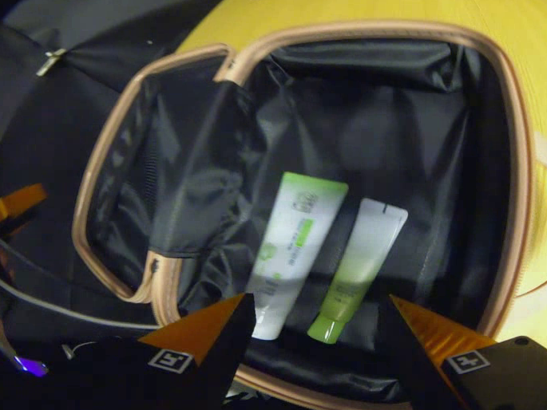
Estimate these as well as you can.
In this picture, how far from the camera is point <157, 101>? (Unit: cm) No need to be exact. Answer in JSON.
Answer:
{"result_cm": 28}
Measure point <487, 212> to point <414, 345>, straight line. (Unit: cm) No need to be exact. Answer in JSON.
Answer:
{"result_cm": 10}
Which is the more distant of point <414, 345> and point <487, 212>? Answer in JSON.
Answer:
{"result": "point <487, 212>"}
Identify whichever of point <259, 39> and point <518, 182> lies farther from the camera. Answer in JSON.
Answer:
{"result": "point <259, 39>"}
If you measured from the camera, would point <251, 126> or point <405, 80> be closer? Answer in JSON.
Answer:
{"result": "point <405, 80>"}
